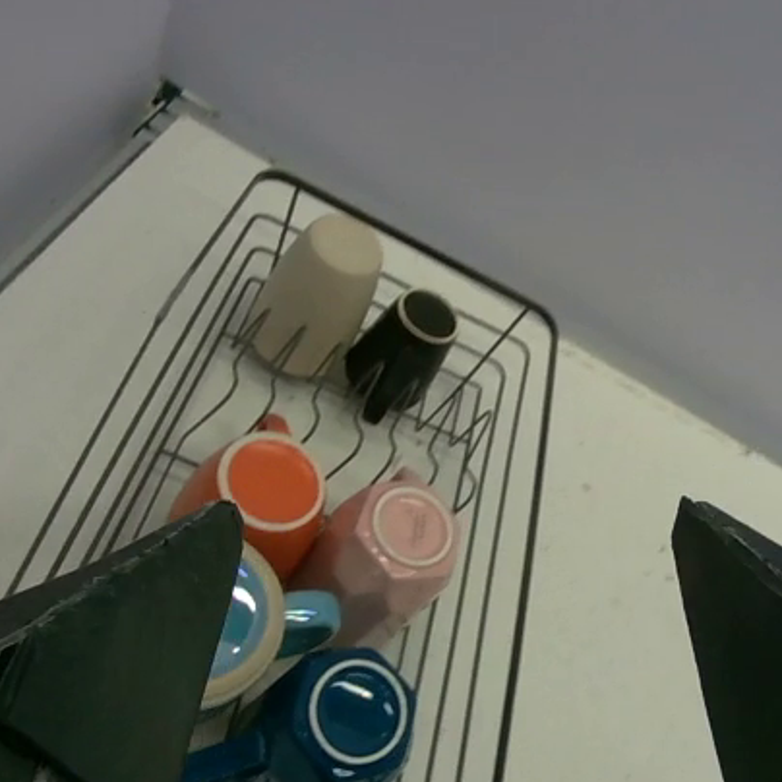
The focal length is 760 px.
> How much reach is still needed along the approach axis to get level with the light blue cup seen at 271,626? (Unit: centimeters)
Roughly 8.2 cm ahead of the tips.
> How much reach is still needed along the approach axis to get level with the orange-red cup seen at 262,471? (Unit: centimeters)
Roughly 16.6 cm ahead of the tips.
> What's the lateral misalignment of the orange-red cup seen at 262,471 relative to the jaws? (Unit: centimeters)
11.1 cm left, more or less.
> Gripper needs to go left or right to reach the light blue cup seen at 271,626?
It's left for the light blue cup seen at 271,626.
